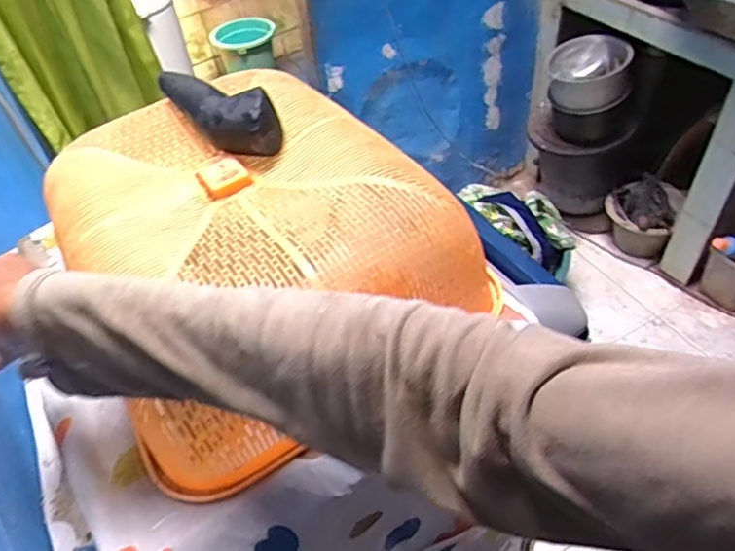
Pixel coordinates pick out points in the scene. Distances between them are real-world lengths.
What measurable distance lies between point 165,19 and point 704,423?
2095 mm

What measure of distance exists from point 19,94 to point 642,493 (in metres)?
1.532

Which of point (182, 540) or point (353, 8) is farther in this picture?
point (353, 8)

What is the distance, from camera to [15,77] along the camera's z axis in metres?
1.307

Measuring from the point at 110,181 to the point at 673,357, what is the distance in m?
0.476

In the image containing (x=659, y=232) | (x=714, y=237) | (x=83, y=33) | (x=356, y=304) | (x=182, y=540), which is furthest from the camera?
(x=659, y=232)

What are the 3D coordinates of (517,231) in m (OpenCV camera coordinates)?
(0.408, -0.121, 1.615)

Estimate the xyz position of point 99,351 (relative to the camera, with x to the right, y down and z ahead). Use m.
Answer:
(-0.163, 0.047, 0.348)

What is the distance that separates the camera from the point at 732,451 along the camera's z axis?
0.210m

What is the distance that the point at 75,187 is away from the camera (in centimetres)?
52.8

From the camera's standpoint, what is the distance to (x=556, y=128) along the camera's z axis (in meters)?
1.898

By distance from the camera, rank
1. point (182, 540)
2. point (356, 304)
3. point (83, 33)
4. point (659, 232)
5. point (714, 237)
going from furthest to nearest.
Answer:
point (659, 232) → point (714, 237) → point (83, 33) → point (182, 540) → point (356, 304)

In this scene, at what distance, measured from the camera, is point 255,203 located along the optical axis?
493 millimetres

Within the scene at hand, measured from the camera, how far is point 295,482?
1.432ft

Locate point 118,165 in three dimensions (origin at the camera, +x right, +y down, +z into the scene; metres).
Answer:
(-0.237, -0.104, 0.544)

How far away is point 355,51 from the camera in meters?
1.738

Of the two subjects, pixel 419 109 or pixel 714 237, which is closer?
pixel 714 237

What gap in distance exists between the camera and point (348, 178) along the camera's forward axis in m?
0.479

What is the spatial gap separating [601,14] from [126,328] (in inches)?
74.82

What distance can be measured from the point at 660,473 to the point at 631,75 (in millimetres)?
1838

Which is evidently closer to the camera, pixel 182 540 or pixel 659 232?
pixel 182 540

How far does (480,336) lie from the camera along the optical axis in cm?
29.4

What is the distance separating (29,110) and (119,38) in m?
0.278
